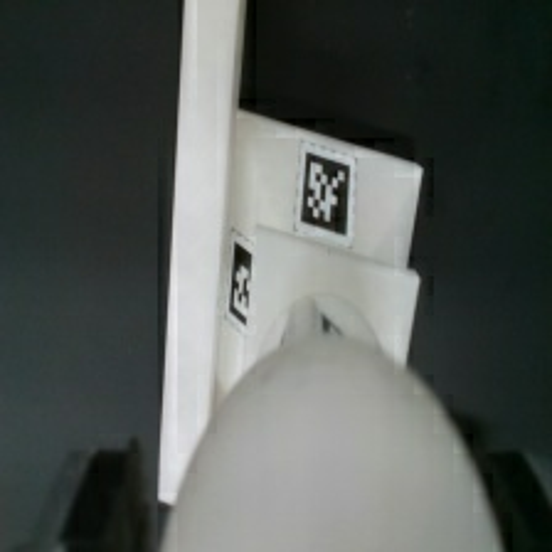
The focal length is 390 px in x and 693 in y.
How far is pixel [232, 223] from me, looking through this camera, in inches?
7.1 inches
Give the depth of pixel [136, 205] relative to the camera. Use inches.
7.5 inches
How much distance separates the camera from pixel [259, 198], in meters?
0.175 meters
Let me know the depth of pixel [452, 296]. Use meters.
0.196 meters
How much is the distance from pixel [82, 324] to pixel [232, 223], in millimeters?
87 millimeters
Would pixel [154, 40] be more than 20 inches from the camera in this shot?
nope
